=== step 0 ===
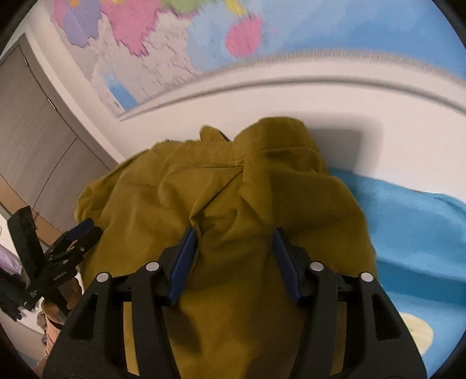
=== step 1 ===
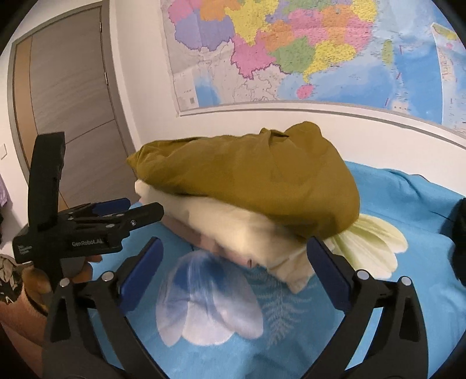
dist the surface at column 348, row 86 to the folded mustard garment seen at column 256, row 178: 240mm.
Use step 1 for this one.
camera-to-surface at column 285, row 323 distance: 140mm.
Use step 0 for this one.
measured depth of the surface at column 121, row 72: 207mm.
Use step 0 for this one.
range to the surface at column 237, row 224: 111mm.
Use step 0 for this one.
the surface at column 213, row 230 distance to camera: 116mm.
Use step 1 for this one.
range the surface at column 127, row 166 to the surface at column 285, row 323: 1335mm.
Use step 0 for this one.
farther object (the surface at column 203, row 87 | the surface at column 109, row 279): The surface at column 203, row 87.
